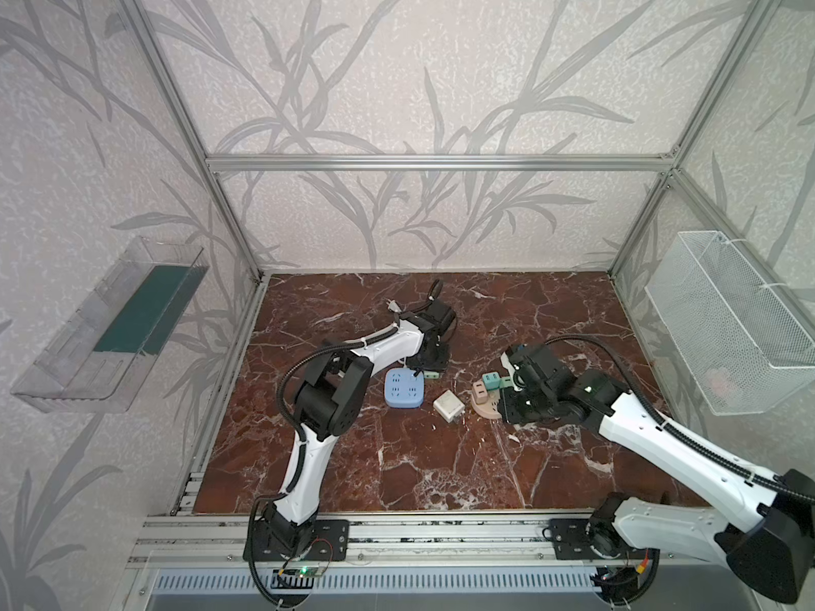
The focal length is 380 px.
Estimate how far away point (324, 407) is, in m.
0.555
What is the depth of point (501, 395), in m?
0.695
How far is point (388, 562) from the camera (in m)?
0.734
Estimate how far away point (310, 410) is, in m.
0.566
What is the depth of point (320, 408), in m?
0.557
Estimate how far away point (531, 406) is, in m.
0.650
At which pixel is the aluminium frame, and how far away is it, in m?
(338, 541), 0.747 m
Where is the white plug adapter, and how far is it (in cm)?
(448, 404), 91.5 cm
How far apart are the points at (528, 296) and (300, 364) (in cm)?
84.5
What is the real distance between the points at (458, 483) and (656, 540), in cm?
37.5
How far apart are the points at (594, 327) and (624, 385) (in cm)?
61.4
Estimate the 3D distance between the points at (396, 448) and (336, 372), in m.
0.359
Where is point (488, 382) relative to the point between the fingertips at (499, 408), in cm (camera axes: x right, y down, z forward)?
-0.2, -2.9, 12.0
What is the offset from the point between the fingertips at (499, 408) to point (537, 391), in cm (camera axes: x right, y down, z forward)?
3.4, -6.9, -14.4
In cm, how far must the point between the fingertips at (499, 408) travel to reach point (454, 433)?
16.8
